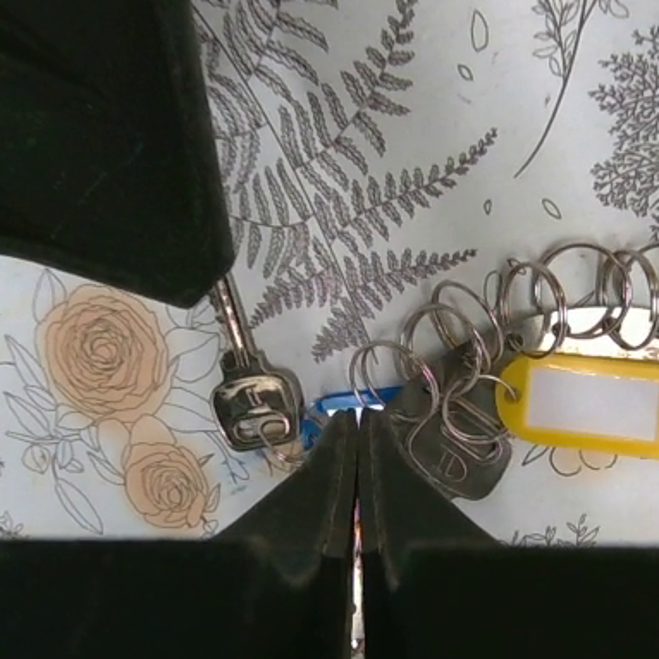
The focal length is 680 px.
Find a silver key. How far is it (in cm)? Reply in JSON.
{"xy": [258, 398], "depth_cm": 18.0}
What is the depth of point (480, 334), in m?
0.167
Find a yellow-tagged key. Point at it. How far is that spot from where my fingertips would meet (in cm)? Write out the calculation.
Where the fingertips would meet: pixel (359, 425), depth ≈ 14.9 cm
Yellow-tagged key: pixel (596, 403), depth ≈ 15.9 cm
Ahead = object depth − fingertip depth = 15.9 − 14.9 = 1.0 cm
Right of the fingertips ≈ 5.6 cm
Down from the fingertips ≈ -0.4 cm
Straight-line distance = √(ahead² + right² + down²) = √(1.0² + 5.6² + (-0.4)²) = 5.7 cm
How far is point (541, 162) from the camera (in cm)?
15.7
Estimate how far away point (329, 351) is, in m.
0.176
